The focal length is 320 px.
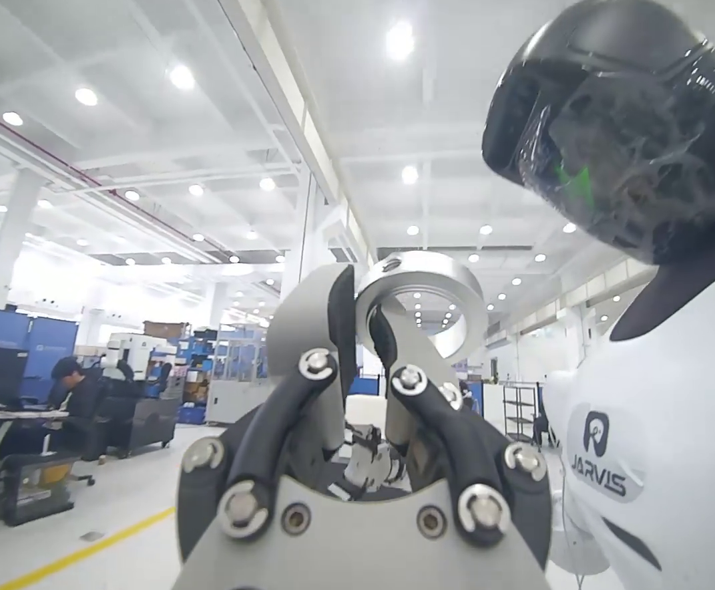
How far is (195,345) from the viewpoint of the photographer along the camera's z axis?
6.156 meters

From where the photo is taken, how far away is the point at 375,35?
3.028 meters

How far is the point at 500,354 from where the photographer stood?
7.275m

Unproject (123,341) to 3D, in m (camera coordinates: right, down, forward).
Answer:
(-3.034, 0.603, 4.073)

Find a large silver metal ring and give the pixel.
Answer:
(421, 305)

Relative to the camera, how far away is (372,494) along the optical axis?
476 millimetres

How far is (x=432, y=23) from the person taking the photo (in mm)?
2882

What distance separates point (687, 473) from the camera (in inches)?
5.98

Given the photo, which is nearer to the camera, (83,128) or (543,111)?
(543,111)

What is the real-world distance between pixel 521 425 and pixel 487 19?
604.1 centimetres

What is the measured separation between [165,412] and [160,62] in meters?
4.235

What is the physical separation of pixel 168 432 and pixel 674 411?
209.25 inches

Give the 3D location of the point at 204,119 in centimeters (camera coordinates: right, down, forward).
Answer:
(-196.2, -225.1, 404.4)

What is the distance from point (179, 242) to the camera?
679.7 cm

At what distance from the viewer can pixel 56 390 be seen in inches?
109.70

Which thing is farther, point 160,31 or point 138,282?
point 138,282

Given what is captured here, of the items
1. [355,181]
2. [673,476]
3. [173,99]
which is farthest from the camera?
[355,181]

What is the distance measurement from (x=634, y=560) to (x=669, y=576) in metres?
0.053
